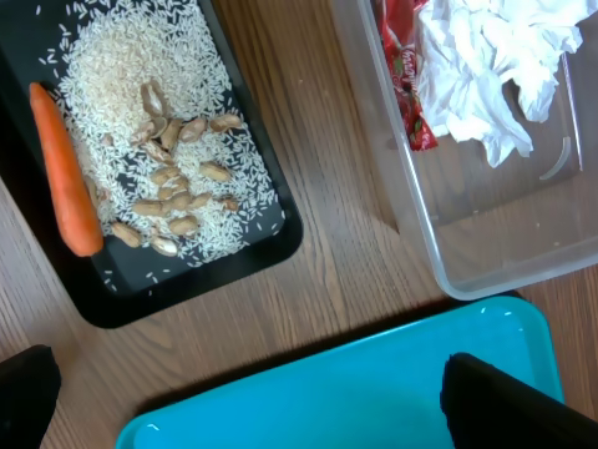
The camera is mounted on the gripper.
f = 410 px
1. How much does the carrot measure along its longest side? Reply in plain English.
Based on the photo, the length of the carrot is estimated at 13.4 cm.
2. How wide does the carrot measure? Reply in plain English.
The carrot measures 2.3 cm across.
3. distance from camera to the carrot? Reply in plain English.
In camera coordinates, the carrot has a depth of 30.9 cm.
